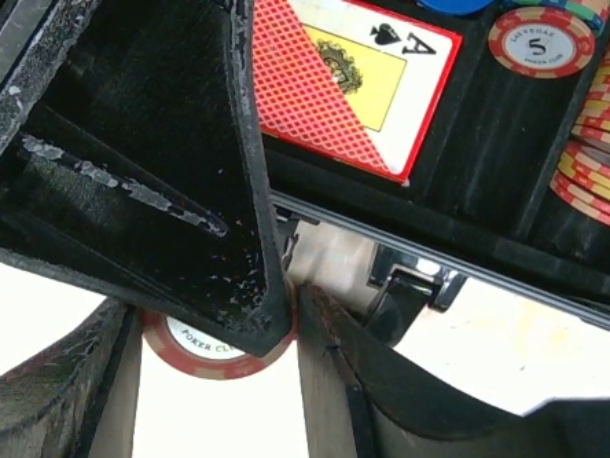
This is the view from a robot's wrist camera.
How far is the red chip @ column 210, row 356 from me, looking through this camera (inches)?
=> 5.9in
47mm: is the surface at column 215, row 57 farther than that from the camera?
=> Yes
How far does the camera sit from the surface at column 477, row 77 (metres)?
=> 0.263m
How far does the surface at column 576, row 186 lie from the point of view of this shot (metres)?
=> 0.243m
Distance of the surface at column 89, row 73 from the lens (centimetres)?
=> 10.4cm
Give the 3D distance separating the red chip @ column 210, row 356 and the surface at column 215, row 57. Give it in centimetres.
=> 7.8cm
